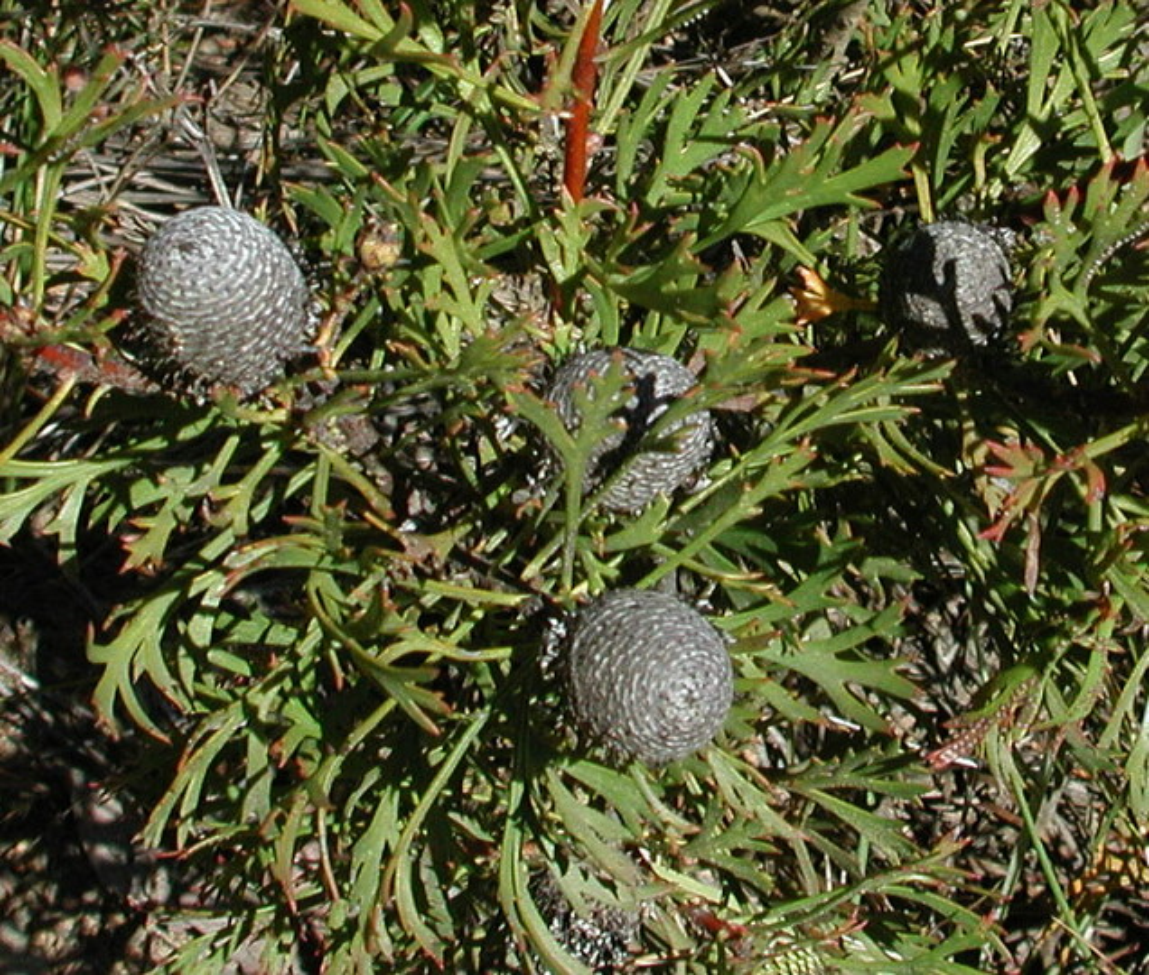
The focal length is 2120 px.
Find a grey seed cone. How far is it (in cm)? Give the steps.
Position in the image: (221, 300)
Edges: (172, 219), (271, 381)
Apparent span = √((271 − 172)² + (381 − 219)²) = 190 px
Actual span ≈ 2.2 cm
Depth = focal length × actual span ÷ apparent span = 2120 × 2.2 ÷ 190 = 24.5 cm
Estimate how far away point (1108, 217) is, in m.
0.268
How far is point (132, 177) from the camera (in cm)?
32.0
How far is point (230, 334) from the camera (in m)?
0.246
